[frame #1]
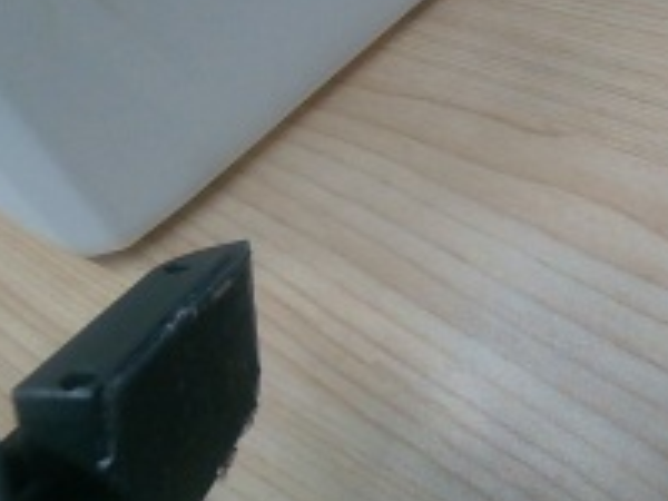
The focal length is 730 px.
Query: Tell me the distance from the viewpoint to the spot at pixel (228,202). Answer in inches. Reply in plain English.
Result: The spot at pixel (228,202) appears at a camera distance of 7.4 inches.
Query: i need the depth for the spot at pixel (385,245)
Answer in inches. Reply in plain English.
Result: The distance between the lens and the spot at pixel (385,245) is 6.4 inches.
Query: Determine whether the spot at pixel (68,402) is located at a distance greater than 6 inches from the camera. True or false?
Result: false
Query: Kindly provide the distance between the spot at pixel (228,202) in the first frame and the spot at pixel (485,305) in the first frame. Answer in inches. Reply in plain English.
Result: The spot at pixel (228,202) in the first frame and the spot at pixel (485,305) in the first frame sit about 2.9 inches from each other.
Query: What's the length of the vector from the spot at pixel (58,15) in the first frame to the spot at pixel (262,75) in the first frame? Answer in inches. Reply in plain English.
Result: The spot at pixel (262,75) in the first frame lies at a distance from the spot at pixel (58,15) in the first frame of about 2.0 inches.
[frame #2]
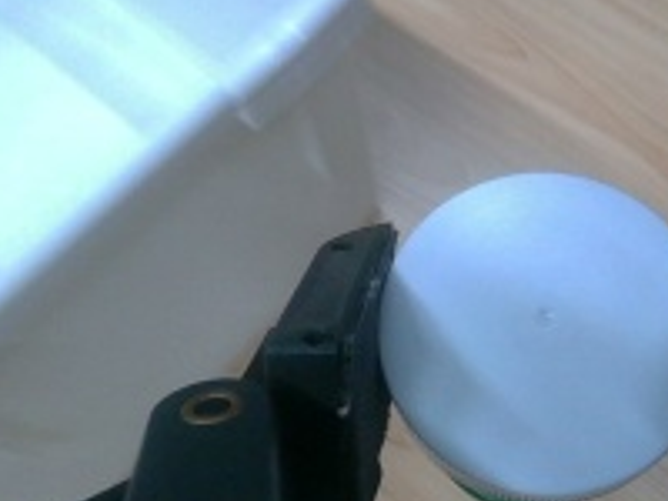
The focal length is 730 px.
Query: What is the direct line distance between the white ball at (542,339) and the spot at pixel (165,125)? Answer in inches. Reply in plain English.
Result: The estimated distance from the spot at pixel (165,125) to the white ball at (542,339) is 4.1 inches.
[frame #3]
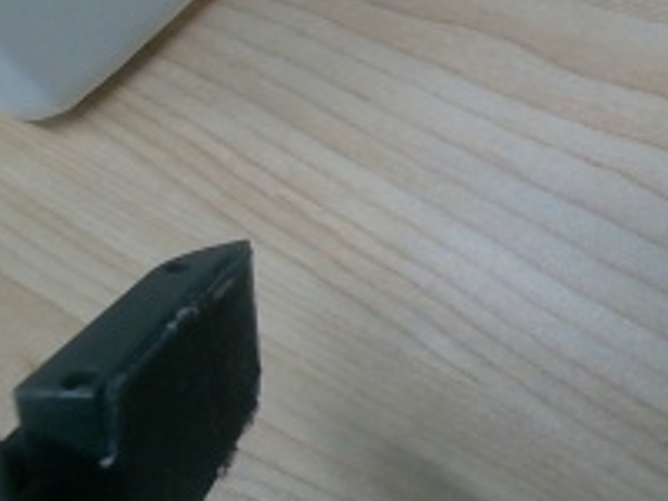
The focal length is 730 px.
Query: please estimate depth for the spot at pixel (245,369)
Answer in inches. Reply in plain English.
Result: The depth of the spot at pixel (245,369) is 3.8 inches.
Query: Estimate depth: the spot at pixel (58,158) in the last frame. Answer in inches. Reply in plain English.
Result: The spot at pixel (58,158) in the last frame has a depth from the camera of 7.5 inches.
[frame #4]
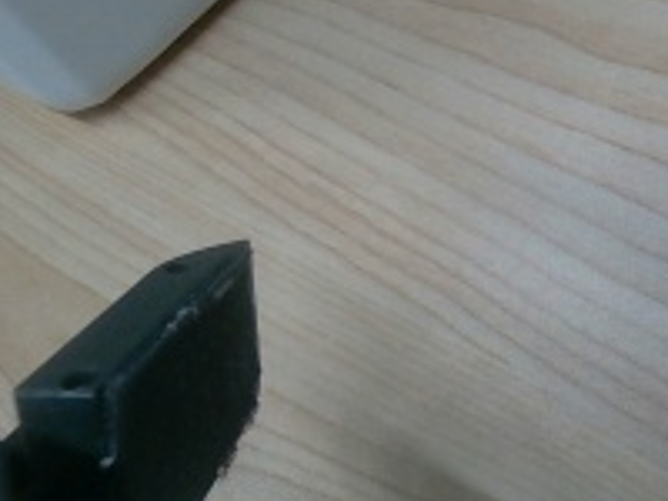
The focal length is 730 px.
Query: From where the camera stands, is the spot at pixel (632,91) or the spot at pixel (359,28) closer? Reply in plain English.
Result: In this photo, of the spot at pixel (632,91) and the spot at pixel (359,28), the one closer to the camera is the spot at pixel (632,91).
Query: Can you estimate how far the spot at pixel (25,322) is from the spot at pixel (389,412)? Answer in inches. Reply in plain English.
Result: Between the spot at pixel (389,412) and the spot at pixel (25,322), the distance is 3.5 inches.
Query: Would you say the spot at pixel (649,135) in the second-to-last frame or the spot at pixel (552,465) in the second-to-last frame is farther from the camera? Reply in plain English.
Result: Of the spot at pixel (649,135) in the second-to-last frame and the spot at pixel (552,465) in the second-to-last frame, the more distant from the viewpoint is the spot at pixel (649,135) in the second-to-last frame.
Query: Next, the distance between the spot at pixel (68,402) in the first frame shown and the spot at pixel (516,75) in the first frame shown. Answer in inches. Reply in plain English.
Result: The actual distance between the spot at pixel (68,402) in the first frame shown and the spot at pixel (516,75) in the first frame shown is close to 6.1 inches.
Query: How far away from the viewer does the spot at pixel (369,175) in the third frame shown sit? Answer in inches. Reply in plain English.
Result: The spot at pixel (369,175) in the third frame shown sits 6.0 inches from the camera.
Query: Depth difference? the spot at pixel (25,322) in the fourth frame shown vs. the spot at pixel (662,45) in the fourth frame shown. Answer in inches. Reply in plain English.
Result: The depth of the spot at pixel (25,322) in the fourth frame shown exceeds that of the spot at pixel (662,45) in the fourth frame shown by 1.1 inches.
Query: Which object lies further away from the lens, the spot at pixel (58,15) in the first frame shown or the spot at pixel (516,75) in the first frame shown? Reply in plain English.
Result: Of the spot at pixel (58,15) in the first frame shown and the spot at pixel (516,75) in the first frame shown, the one farther from the camera is the spot at pixel (516,75) in the first frame shown.
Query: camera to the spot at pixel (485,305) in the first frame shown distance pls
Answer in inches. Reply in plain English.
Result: From the look of it, the spot at pixel (485,305) in the first frame shown is 5.7 inches from the camera.
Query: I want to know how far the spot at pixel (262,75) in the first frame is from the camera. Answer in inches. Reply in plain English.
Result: The camera sees the spot at pixel (262,75) in the first frame at a depth of 7.2 inches.
